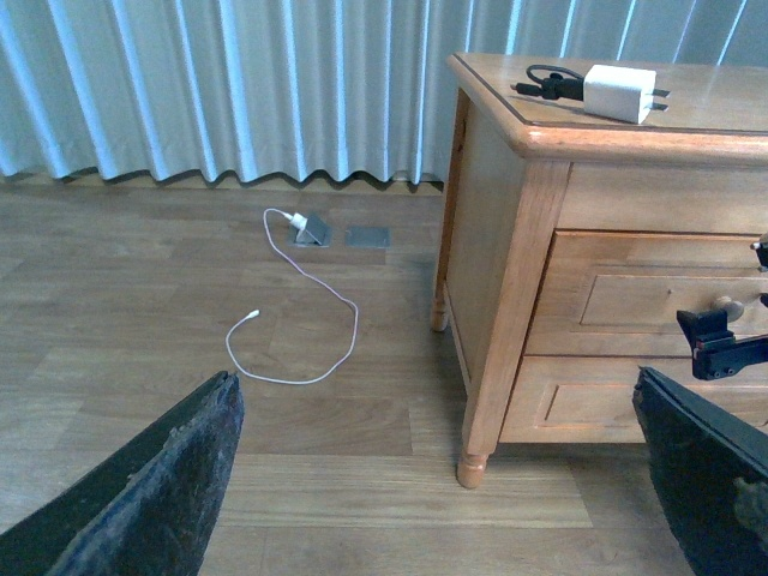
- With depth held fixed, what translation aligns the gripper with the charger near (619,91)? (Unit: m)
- right by 0.174 metres and up by 0.022 metres
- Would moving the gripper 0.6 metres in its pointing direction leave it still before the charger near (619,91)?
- no
